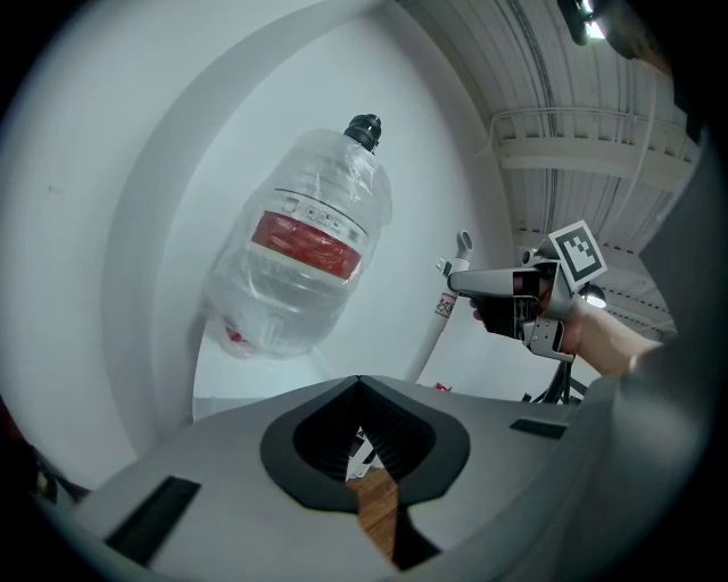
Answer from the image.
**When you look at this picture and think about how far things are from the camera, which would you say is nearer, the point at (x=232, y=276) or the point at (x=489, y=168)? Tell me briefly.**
It's the point at (x=232, y=276).

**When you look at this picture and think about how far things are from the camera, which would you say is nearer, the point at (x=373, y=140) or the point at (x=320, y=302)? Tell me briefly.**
It's the point at (x=320, y=302).

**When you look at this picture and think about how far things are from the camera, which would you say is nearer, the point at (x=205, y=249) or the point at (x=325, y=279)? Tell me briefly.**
It's the point at (x=325, y=279).

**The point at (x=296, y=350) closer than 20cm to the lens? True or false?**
false

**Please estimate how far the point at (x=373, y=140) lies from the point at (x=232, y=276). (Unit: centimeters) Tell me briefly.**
Straight line: 44.7cm.

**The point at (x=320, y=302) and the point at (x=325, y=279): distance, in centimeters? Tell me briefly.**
Estimated: 4.5cm.

